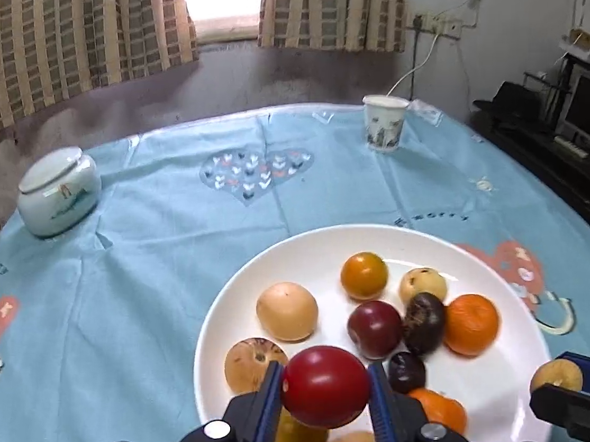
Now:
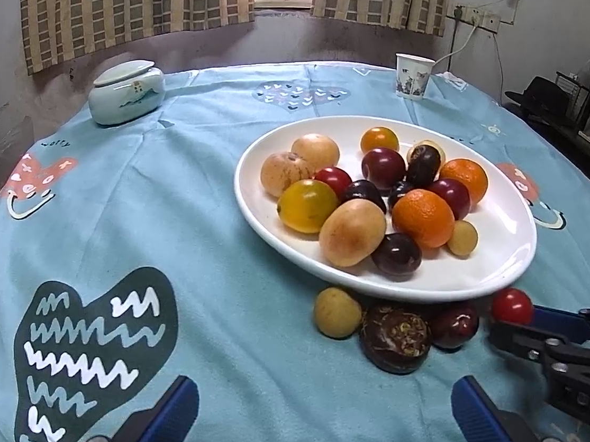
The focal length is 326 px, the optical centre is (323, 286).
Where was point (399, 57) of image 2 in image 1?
[367, 102]
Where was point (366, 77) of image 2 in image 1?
[329, 126]
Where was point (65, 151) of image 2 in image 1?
[4, 282]
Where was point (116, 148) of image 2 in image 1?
[55, 285]
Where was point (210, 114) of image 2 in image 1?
[153, 218]
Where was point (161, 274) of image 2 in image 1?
out of view
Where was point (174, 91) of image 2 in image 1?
[112, 176]
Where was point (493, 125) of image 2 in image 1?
[482, 178]
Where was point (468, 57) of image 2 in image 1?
[431, 70]
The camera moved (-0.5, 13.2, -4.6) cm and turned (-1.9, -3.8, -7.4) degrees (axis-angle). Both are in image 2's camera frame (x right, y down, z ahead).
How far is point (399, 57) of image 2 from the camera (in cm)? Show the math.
Same point in image 1: (367, 102)
Lens distortion: too large to triangulate
Depth: about 46.9 cm
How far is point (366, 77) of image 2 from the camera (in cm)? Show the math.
Same point in image 1: (329, 126)
Lens distortion: too large to triangulate
Depth: about 56.3 cm
